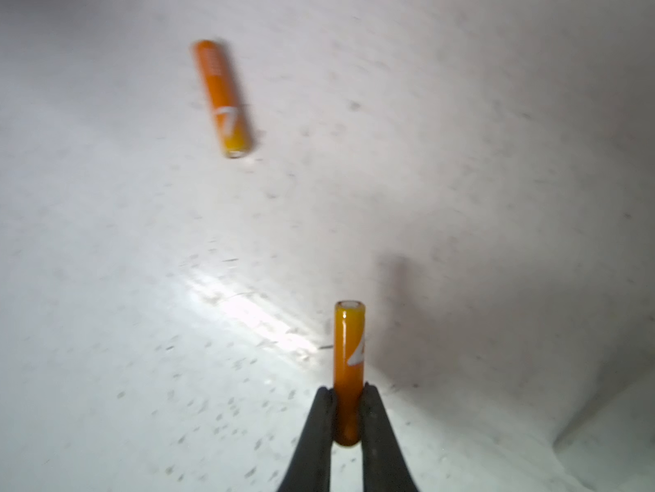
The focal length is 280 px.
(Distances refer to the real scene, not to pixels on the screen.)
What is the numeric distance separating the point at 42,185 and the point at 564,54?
236 mm

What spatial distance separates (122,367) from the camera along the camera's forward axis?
0.473ft

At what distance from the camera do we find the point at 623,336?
98 mm

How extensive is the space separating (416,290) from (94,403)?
0.17 meters

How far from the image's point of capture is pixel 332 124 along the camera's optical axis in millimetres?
114

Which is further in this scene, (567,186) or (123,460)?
(123,460)

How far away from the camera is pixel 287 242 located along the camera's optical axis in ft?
0.40

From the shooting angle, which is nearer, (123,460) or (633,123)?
(633,123)

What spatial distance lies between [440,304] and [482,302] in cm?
1.6

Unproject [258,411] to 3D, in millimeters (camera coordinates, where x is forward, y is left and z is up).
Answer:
(132, 31, -71)

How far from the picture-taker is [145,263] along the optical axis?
13.7cm

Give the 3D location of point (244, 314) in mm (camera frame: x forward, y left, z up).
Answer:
(129, 37, -29)

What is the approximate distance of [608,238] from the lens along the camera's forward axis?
0.318 feet

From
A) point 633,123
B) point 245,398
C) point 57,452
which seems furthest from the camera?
point 57,452

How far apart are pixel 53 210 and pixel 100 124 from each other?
0.05 m

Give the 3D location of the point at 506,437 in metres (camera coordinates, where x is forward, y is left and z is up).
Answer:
(0.110, -0.075, -0.074)

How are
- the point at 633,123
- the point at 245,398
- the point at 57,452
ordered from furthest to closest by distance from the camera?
the point at 57,452, the point at 245,398, the point at 633,123

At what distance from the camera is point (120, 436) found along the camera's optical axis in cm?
14.8

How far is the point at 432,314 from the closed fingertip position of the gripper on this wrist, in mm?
48

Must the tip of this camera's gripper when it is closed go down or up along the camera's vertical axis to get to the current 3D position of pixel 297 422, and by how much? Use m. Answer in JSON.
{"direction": "down", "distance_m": 0.026}

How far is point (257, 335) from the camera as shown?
12.8 centimetres

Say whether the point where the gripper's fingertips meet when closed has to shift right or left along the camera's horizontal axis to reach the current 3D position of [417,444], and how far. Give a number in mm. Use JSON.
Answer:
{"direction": "right", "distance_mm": 33}

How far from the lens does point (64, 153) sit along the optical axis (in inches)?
5.54

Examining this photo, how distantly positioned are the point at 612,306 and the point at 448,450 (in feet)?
0.28

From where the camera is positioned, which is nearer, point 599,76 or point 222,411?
point 599,76

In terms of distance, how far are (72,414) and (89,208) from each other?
100mm

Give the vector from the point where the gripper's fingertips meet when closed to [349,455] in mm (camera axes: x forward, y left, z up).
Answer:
(30, -5, -39)
